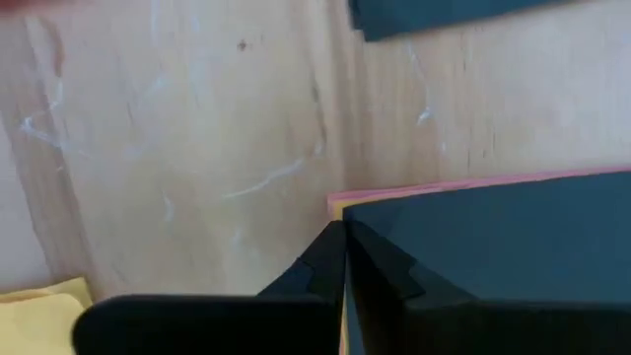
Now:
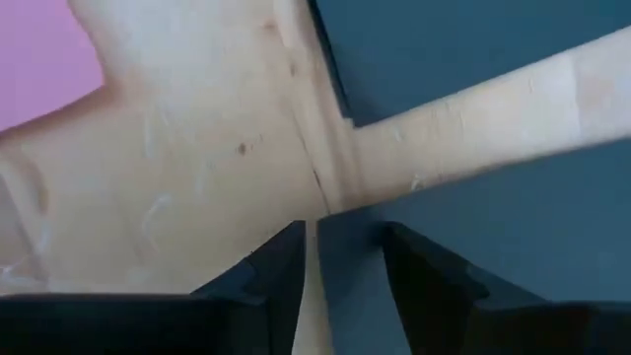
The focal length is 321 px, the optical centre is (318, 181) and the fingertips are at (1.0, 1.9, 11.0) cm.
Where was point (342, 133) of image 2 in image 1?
[350, 46]
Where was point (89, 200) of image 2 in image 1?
[97, 71]
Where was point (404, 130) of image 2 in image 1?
[423, 55]
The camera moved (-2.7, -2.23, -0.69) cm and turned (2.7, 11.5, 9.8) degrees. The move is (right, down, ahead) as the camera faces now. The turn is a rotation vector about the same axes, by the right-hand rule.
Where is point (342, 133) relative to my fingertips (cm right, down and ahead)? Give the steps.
Match in image 1: (350, 46)
Lens distortion: small
With the camera's turn undone = (350, 46) rotated by (-2.7, -11.5, -9.8) degrees = (264, 65)
Disparity in x = 264 − 342 = -78 px
Pixels from centre = 264 − 318 = -54 px
Depth = (focal length × move right − pixels from centre × move ahead) / disparity = (321 × (-2.7) − (-54) × (-0.69)) / (-78) = (-866.7 − 37.26) / (-78) = -903.96 / (-78) = 11.6 cm
Right of the camera = (x − centre x) × depth / focal length = (342 − 318) × 11.6 / 321 = 0.9 cm
Down from the camera = (y − centre y) × depth / focal length = (133 − 181) × 11.6 / 321 = -1.7 cm
From the fingertips = (right, down, depth) − fingertips = (0.9, -1.7, 11.6) − (1.0, 1.9, 11.0) = (-0.1, -3.6, 0.6) cm
Between the fingers? no
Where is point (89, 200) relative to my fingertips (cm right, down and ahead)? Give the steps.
Match in image 1: (97, 71)
Lens distortion: small
With the camera's turn undone = (97, 71) rotated by (-2.7, -11.5, -9.8) degrees = (-29, 120)
Disparity in x = -29 − 89 = -118 px
Pixels from centre = -29 − 318 = -347 px
Depth = (focal length × move right − pixels from centre × move ahead) / disparity = (321 × (-2.7) − (-347) × (-0.69)) / (-118) = (-866.7 − 239.43) / (-118) = -1106.13 / (-118) = 9.4 cm
Right of the camera = (x − centre x) × depth / focal length = (89 − 318) × 9.4 / 321 = -6.7 cm
Down from the camera = (y − centre y) × depth / focal length = (200 − 181) × 9.4 / 321 = 0.6 cm
From the fingertips = (right, down, depth) − fingertips = (-6.7, 0.6, 9.4) − (1.0, 1.9, 11.0) = (-7.7, -1.3, -1.6) cm
Between the fingers? no
